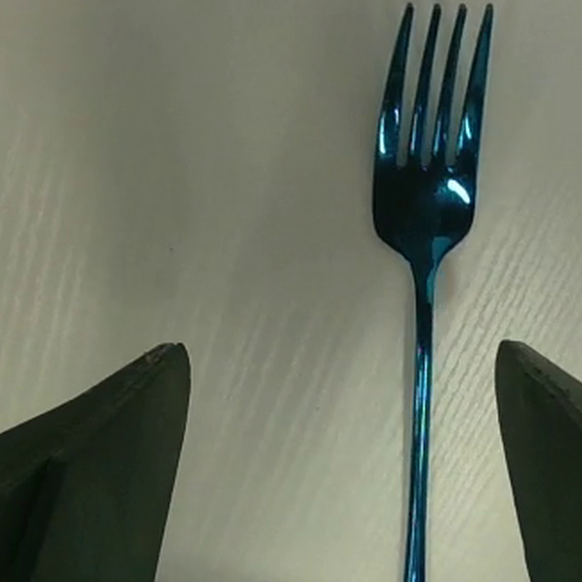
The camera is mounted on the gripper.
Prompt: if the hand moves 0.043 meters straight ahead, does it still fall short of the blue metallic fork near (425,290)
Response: no

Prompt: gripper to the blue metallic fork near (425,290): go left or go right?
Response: right

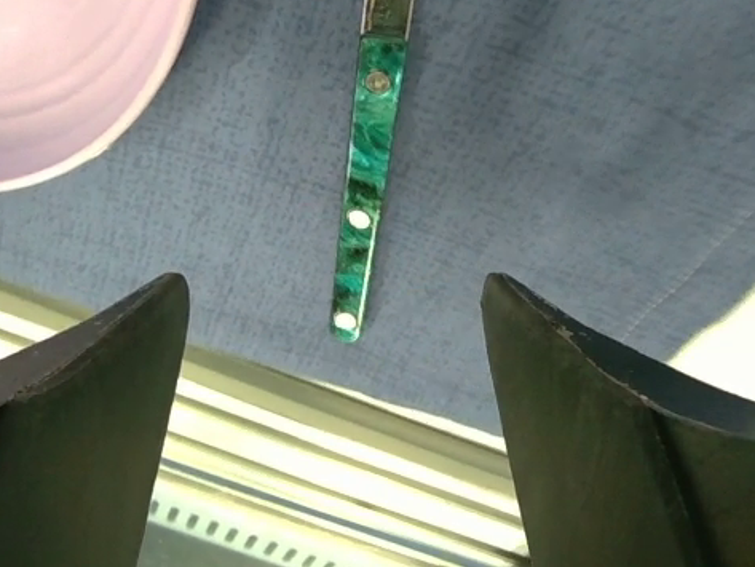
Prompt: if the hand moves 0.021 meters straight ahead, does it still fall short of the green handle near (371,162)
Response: yes

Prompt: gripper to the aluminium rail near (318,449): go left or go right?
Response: left

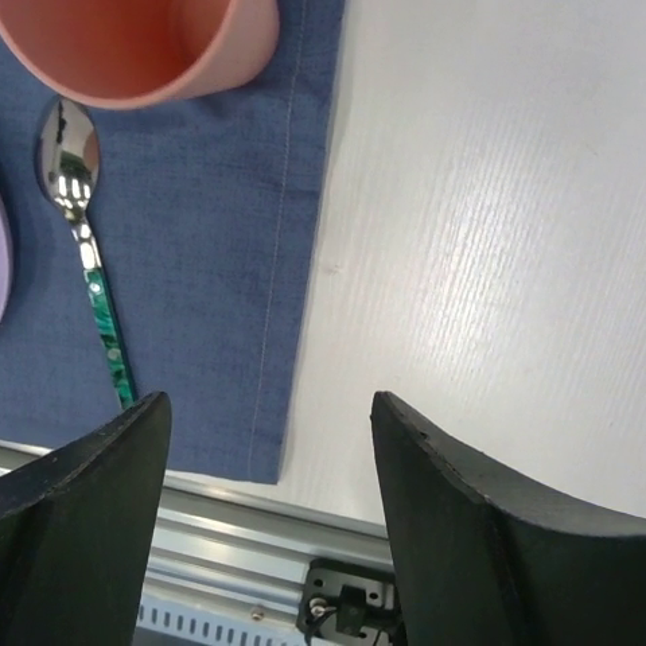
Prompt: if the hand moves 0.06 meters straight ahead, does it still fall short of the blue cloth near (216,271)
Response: yes

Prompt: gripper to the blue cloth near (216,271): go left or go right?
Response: left

